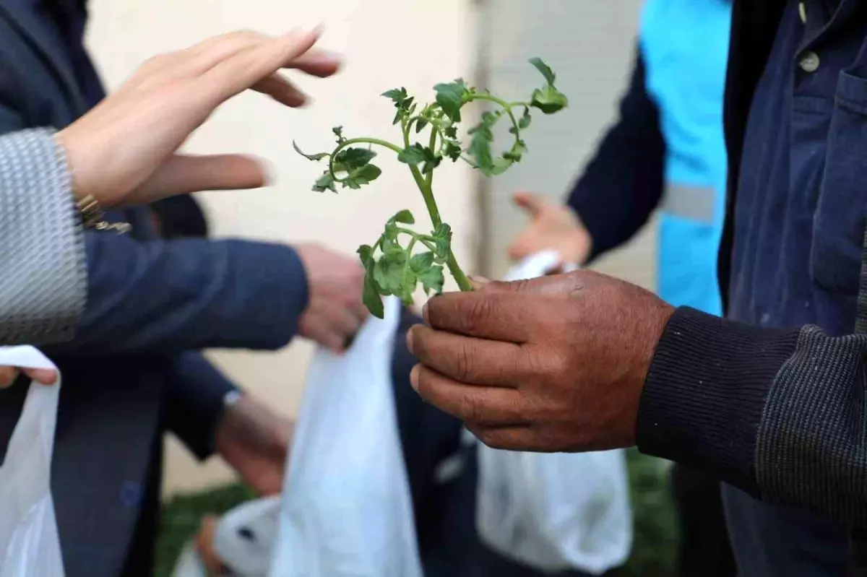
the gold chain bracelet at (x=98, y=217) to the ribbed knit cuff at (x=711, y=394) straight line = 0.402 m
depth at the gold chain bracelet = 0.861 m
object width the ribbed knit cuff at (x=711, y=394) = 0.094 m
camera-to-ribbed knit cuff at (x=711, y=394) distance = 0.858 m
